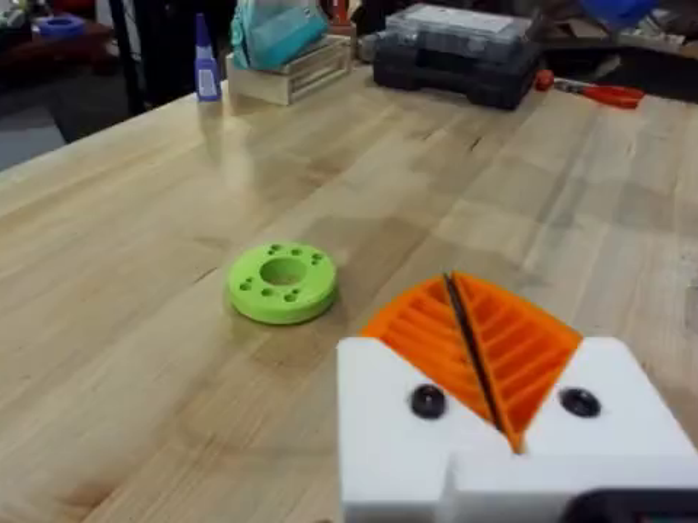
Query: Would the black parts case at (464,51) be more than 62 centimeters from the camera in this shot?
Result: yes
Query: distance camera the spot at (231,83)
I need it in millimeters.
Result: It's 795 millimeters away.
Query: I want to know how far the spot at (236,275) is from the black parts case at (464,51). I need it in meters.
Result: I get 0.56 meters.
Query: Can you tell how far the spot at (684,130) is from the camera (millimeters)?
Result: 760 millimeters, roughly.
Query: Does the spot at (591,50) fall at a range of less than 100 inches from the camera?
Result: yes
